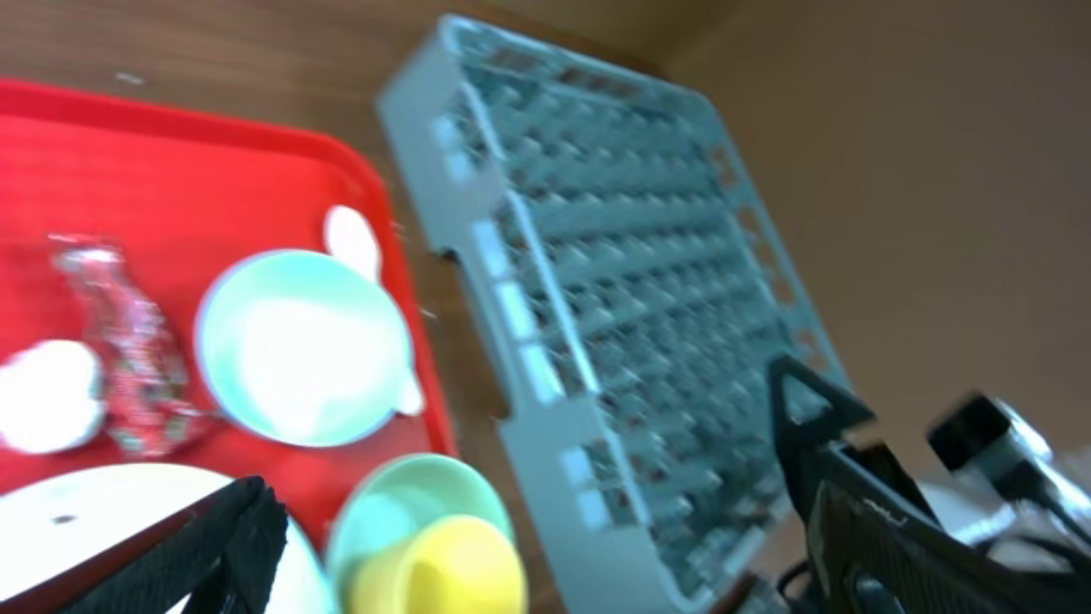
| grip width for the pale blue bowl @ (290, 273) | 118mm |
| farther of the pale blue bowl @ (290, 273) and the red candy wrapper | The pale blue bowl |
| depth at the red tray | 361mm |
